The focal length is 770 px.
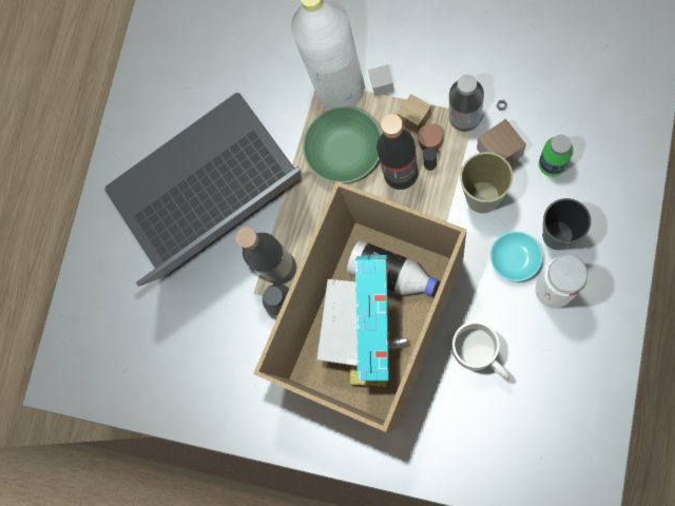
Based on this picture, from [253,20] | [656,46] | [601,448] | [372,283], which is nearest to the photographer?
[372,283]

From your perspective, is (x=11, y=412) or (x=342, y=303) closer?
(x=342, y=303)

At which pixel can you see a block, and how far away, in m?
(381, 80), 1.331 m

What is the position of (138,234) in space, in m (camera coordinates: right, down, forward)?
(-0.353, -0.033, 1.360)

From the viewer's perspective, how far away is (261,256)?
1154 mm

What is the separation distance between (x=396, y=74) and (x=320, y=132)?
17.4cm

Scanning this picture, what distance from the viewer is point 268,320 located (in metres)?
1.309

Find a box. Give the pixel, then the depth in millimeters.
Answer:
(371, 317), 1116 millimeters

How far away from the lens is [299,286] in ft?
3.632

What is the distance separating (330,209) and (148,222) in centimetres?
40.8

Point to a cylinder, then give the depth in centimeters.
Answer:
(429, 158), 127.2 centimeters

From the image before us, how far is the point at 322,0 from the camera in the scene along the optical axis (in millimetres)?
1082

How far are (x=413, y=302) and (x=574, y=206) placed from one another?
0.298 m

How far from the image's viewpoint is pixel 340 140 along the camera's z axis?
1.353 metres

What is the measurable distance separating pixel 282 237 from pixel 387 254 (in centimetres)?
20.1

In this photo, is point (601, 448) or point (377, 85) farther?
point (377, 85)

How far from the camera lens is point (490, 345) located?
4.087 ft

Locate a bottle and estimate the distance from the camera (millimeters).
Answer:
[328, 52], 1150 millimeters

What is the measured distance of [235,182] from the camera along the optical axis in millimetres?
1354

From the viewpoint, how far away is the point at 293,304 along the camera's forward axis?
1117mm

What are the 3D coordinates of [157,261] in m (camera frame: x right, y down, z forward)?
(-0.315, 0.016, 1.344)
